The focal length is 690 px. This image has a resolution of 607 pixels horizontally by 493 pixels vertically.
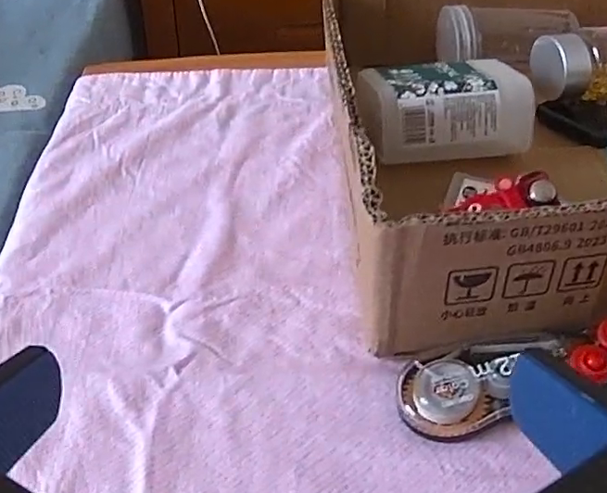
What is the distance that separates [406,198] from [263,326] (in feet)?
0.32

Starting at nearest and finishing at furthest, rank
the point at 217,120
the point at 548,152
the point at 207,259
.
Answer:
the point at 207,259, the point at 548,152, the point at 217,120

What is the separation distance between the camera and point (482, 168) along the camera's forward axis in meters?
0.36

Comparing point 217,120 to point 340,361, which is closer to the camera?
point 340,361

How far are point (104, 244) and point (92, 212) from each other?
2.8 centimetres

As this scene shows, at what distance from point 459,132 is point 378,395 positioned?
0.14 meters

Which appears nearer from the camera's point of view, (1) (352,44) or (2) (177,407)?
(2) (177,407)

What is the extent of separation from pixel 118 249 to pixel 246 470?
0.14 metres

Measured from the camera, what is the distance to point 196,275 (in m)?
0.33

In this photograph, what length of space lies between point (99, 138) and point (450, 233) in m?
0.26

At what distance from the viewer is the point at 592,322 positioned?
0.28 m

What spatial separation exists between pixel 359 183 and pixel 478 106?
110 millimetres

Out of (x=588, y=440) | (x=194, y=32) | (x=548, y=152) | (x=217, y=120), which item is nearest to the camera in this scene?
(x=588, y=440)

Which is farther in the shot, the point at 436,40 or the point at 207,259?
the point at 436,40

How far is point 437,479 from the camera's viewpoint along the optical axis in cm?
24.8

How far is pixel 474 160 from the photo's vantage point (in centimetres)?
36.4

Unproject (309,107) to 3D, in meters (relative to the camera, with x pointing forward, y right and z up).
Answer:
(0.443, 0.004, 0.090)

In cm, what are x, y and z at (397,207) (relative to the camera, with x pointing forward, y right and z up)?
(33.8, 4.6, 1.9)

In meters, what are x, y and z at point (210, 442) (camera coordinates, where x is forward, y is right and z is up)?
(0.263, -0.036, -0.077)

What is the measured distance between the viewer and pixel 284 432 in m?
0.27

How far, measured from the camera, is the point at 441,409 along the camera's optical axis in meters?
0.26

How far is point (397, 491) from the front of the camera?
9.67 inches

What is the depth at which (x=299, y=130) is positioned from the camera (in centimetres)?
42.3
